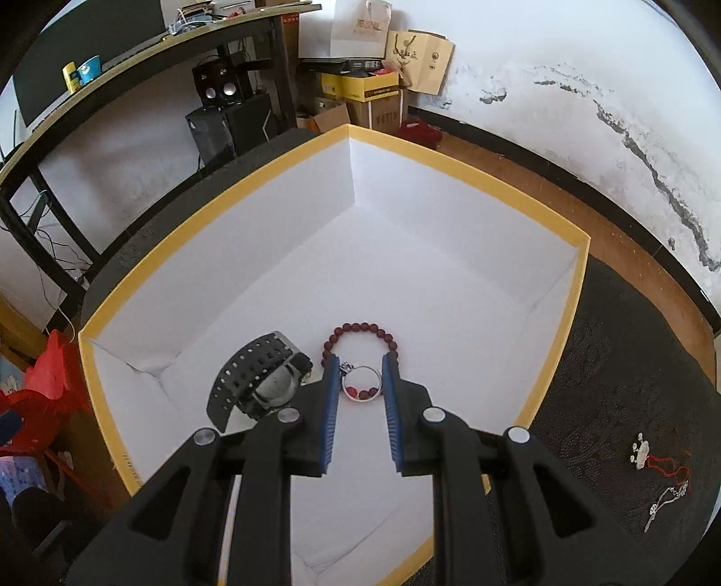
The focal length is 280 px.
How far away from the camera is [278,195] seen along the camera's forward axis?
0.228 metres

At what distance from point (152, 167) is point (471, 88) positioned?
159.2 centimetres

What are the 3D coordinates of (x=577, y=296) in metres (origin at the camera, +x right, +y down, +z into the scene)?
(0.123, 0.000, 0.123)

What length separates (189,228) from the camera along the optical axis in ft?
0.573

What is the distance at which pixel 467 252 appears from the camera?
249 millimetres

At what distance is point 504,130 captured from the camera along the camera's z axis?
1.114 meters

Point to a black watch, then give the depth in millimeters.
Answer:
(257, 379), 157 millimeters

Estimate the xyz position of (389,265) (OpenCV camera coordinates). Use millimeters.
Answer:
(27, -30, 270)

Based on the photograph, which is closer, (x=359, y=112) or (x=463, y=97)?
(x=359, y=112)

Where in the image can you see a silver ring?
(361, 377)

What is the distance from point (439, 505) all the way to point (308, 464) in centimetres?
3.7

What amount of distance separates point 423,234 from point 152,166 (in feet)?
4.121

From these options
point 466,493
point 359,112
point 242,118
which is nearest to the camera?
point 466,493

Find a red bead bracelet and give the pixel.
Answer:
(361, 331)

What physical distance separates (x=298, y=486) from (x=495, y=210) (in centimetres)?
26.3

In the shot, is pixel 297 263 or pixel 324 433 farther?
pixel 297 263

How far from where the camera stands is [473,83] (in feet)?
3.332

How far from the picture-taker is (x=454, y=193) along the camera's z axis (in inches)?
8.41

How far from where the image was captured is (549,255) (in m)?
0.180

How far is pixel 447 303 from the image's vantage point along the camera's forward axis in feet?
0.803

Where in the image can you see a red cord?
(667, 473)
